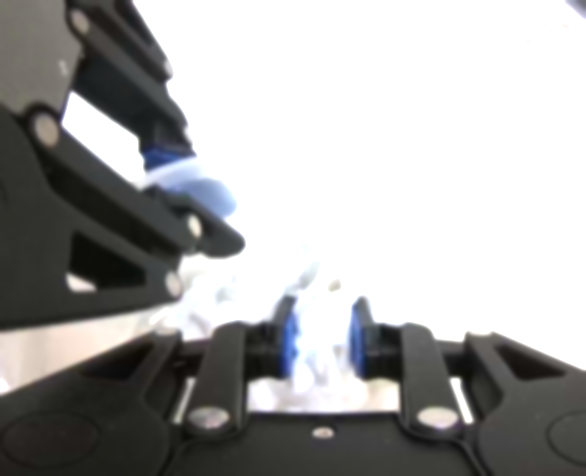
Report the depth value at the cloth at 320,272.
about 5.0 inches

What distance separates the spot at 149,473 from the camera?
about 1.7 inches

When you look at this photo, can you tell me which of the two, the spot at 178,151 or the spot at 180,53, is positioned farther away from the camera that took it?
the spot at 180,53

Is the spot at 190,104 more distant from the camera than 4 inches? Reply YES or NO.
YES

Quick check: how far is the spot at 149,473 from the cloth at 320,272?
about 3.6 inches

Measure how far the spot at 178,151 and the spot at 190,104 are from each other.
about 4.4 inches

